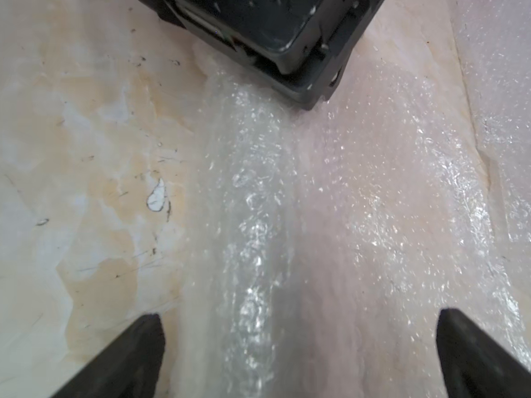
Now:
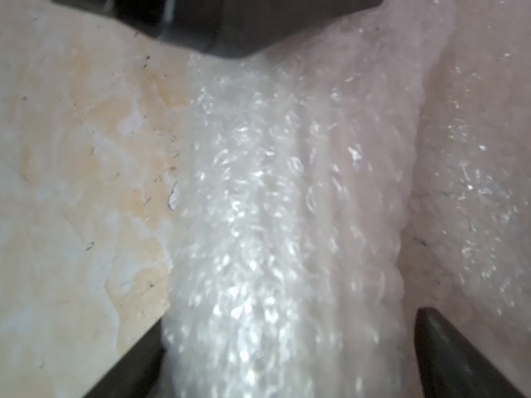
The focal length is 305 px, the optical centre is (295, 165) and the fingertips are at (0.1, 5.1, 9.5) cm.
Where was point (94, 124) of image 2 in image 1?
[68, 95]
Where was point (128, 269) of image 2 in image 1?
[90, 256]
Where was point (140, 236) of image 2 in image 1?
[110, 226]
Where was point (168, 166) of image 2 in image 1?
[151, 168]
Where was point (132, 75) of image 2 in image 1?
[123, 66]
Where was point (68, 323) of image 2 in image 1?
out of view
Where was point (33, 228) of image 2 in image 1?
out of view
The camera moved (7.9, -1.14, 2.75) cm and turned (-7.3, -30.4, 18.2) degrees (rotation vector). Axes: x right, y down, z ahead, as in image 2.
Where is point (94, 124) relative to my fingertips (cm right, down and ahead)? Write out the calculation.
Same point in image 1: (68, 95)
Lens distortion: small
With the camera's turn undone = (68, 95) rotated by (7.3, 30.4, -18.2) degrees = (244, 110)
Parallax in x = 244 - 94 = 150 px
Pixels from centre = 244 - 295 = -51 px
Depth = (focal length * move right - pixels from centre * move ahead) / parallax = (305 * 7.9 - (-51) * 2.75) / 150 = (2409.5 - (-140.25)) / 150 = 2549.75 / 150 = 17.0 cm
Right of the camera ≈ -11.3 cm
Down from the camera ≈ -2.1 cm
From the fingertips = (right, down, depth) - fingertips = (-11.3, -2.1, 17.0) - (0.1, 5.1, 9.5) = (-11.4, -7.2, 7.5) cm
Between the fingers? no
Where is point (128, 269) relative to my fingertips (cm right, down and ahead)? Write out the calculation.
Same point in image 1: (90, 256)
Lens distortion: small
With the camera's turn undone = (90, 256) rotated by (7.3, 30.4, -18.2) degrees = (302, 230)
Parallax in x = 302 - 128 = 174 px
Pixels from centre = 302 - 295 = 7 px
Depth = (focal length * move right - pixels from centre * move ahead) / parallax = (305 * 7.9 - 7 * 2.75) / 174 = (2409.5 - 19.25) / 174 = 2390.25 / 174 = 13.7 cm
Right of the camera ≈ -7.5 cm
Down from the camera ≈ 4.4 cm
From the fingertips = (right, down, depth) - fingertips = (-7.5, 4.4, 13.7) - (0.1, 5.1, 9.5) = (-7.6, -0.7, 4.2) cm
Between the fingers? no
